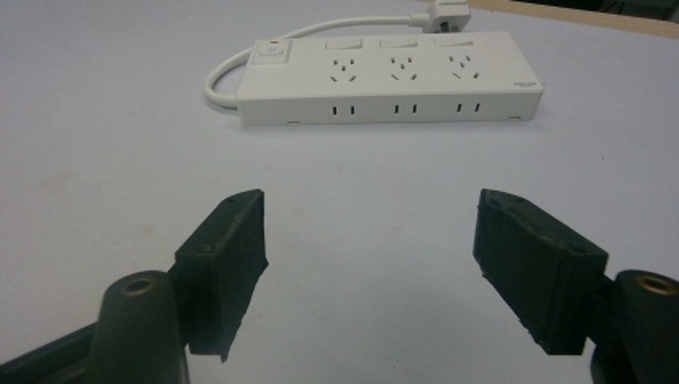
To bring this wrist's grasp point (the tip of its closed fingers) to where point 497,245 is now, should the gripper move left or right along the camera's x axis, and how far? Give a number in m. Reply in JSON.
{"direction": "right", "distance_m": 0.032}

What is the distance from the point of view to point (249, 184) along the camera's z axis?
0.222 m

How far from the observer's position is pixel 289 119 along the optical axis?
25.4 centimetres

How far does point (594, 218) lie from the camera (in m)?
0.194

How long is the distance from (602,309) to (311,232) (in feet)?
0.479

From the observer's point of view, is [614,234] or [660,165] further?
[660,165]

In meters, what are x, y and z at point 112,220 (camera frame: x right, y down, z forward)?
(-0.136, 0.017, 0.208)

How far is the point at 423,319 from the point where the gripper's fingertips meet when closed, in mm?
79

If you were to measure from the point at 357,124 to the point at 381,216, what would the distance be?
8.5 centimetres

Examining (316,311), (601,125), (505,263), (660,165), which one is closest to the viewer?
(505,263)

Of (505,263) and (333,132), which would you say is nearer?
(505,263)

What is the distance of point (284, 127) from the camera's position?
0.845 ft

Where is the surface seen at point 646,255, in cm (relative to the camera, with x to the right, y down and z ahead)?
(15.9, 3.3, 17.8)

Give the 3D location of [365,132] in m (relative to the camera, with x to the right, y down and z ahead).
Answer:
(0.019, -0.043, 0.250)

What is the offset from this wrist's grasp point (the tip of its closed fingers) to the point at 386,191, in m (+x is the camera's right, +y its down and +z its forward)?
(0.020, -0.007, 0.101)

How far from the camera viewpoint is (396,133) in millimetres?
248

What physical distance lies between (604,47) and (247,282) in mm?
377

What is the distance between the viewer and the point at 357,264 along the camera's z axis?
182 millimetres

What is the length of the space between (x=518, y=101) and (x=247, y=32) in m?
0.271

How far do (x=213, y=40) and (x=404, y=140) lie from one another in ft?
0.779

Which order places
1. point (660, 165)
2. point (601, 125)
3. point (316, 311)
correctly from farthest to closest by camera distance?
1. point (601, 125)
2. point (660, 165)
3. point (316, 311)

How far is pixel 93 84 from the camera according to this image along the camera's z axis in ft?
1.021

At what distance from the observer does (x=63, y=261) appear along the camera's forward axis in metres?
0.190

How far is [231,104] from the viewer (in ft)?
0.878

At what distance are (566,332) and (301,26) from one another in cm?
36.8

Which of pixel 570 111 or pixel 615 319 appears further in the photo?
pixel 570 111

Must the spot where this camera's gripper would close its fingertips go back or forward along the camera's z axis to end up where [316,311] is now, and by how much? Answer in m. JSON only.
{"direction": "forward", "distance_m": 0.054}
